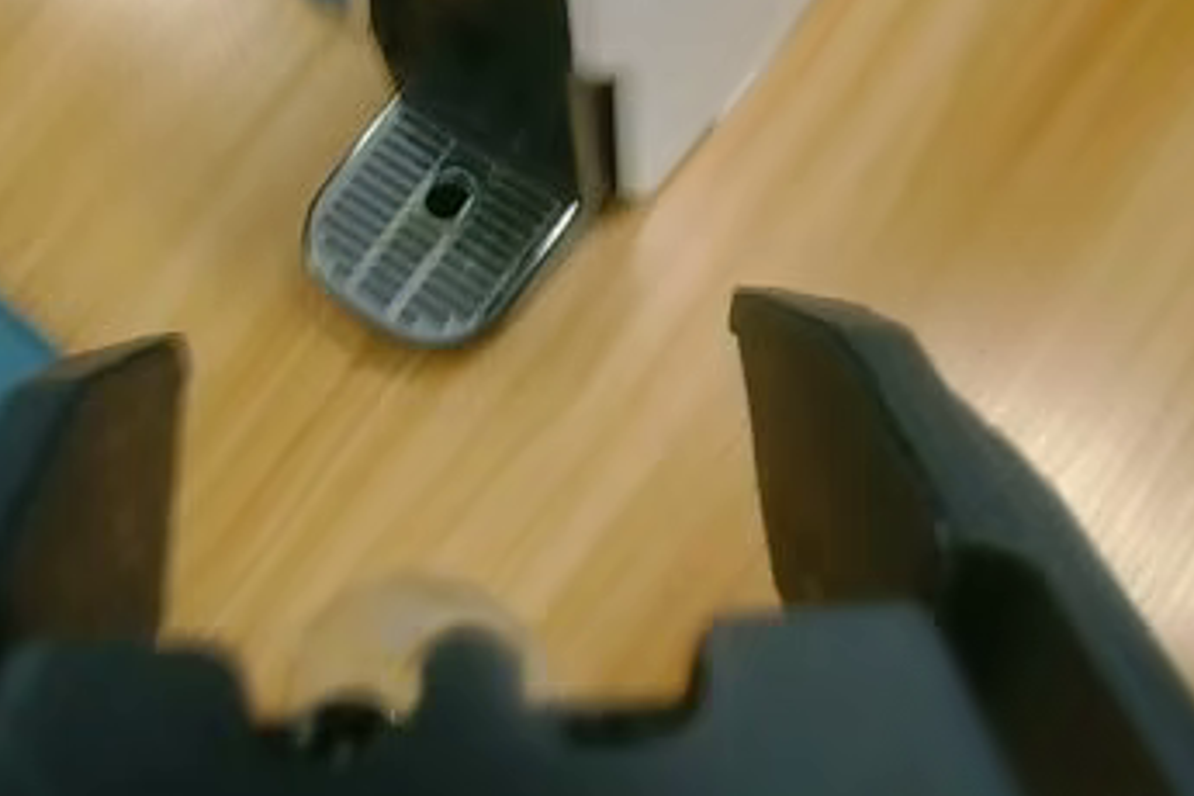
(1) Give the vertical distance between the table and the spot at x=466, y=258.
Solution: About 2.4 cm
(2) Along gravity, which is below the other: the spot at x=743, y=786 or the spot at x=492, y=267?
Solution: The spot at x=492, y=267
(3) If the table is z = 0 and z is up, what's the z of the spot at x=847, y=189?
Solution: About 0.0 cm
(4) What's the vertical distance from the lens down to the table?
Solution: About 35.2 cm
